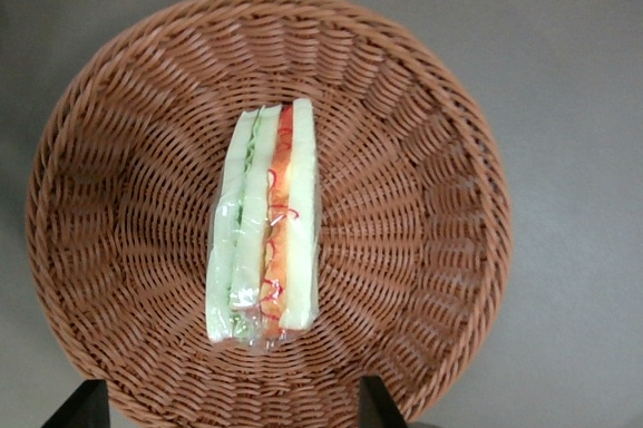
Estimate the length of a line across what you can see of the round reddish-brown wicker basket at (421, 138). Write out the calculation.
True span ≈ 28.6 cm
Opposite edges: (96, 54), (438, 396)
Apparent span = √((438 − 96)² + (396 − 54)²) = 484 px
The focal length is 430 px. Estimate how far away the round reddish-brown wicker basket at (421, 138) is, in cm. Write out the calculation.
Depth = focal length × true span / apparent span = 430 × 28.6 / 484 = 25.4 cm
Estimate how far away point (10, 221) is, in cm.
32.0
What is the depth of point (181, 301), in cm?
31.0
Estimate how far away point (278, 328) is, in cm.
19.3
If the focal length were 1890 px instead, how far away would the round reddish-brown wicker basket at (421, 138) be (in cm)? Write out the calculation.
Depth = focal length × true span / apparent span = 1890 × 28.6 / 484 = 111.7 cm
